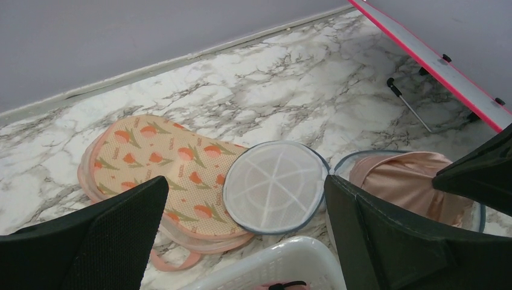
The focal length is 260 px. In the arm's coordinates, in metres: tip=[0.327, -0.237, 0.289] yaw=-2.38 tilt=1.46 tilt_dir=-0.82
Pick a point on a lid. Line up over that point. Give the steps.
Lid: at (272, 193)
Spot straight below the gripper: (242, 265)
Error right in the image: about 0.041 m
Error up in the image: about 0.088 m
Image right, in the arm's axes = (cos(yaw), sin(yaw)) = (cos(-2.38), sin(-2.38)) = (-0.724, -0.690)
Image up, in the arm's axes = (-sin(yaw), cos(yaw)) = (0.690, -0.724)
Move = error right * image right + error up * image up = 0.041 * (-0.724, -0.690) + 0.088 * (0.690, -0.724) = (0.031, -0.092) m
New position = tip + move = (0.327, -0.237) + (0.031, -0.092) = (0.358, -0.329) m
Distance to move = sqrt(0.031^2 + (-0.092)^2) = 0.097 m
Already lined up (within 0.02 m)? 0.097 >= 0.02, so no
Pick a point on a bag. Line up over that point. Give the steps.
Bag: at (146, 148)
Spot straight below the gripper: (242, 265)
Error right in the image: about -0.167 m
Error up in the image: about 0.179 m
Image right, in the arm's axes = (cos(yaw), sin(yaw)) = (cos(-2.38), sin(-2.38)) = (-0.724, -0.690)
Image up, in the arm's axes = (-sin(yaw), cos(yaw)) = (0.690, -0.724)
Move = error right * image right + error up * image up = -0.167 * (-0.724, -0.690) + 0.179 * (0.690, -0.724) = (0.244, -0.014) m
New position = tip + move = (0.327, -0.237) + (0.244, -0.014) = (0.571, -0.251) m
Distance to move = sqrt(0.244^2 + (-0.014)^2) = 0.244 m
Already lined up (within 0.02 m)? 0.244 >= 0.02, so no
